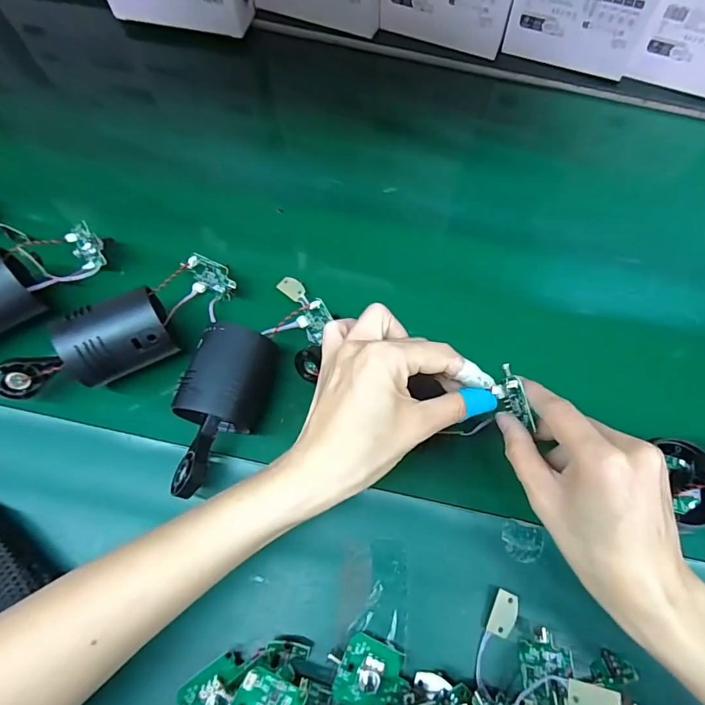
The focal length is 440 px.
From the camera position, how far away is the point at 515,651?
0.883 feet

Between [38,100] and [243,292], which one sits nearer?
[38,100]

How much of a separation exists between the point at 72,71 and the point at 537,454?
2.606 feet

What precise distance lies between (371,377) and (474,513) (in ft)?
0.485

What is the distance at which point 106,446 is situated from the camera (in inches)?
15.61

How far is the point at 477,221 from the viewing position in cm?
81.2

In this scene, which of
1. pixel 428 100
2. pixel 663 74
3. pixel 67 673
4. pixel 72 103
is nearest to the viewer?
pixel 67 673

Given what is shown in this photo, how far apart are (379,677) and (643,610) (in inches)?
5.99

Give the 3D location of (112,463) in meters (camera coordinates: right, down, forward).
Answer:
(-0.201, 0.094, 0.402)

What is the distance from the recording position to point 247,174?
2.450 feet

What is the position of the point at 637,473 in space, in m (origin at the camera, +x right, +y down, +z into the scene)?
(0.138, 0.058, 0.195)

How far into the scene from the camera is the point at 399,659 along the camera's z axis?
264 millimetres

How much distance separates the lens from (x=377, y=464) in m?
0.229

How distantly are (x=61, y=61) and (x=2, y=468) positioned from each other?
1.899 ft

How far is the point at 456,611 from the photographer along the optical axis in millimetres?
279

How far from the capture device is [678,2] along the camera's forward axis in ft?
1.380

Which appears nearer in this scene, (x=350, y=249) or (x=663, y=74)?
(x=663, y=74)

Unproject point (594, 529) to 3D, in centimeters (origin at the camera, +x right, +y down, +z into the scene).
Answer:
(12.0, 8.7, 20.3)

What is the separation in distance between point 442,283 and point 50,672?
826 mm

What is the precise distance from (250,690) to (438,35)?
645mm

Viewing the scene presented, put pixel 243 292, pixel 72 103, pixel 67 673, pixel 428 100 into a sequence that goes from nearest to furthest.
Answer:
pixel 67 673 < pixel 428 100 < pixel 72 103 < pixel 243 292

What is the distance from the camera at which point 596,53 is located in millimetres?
475
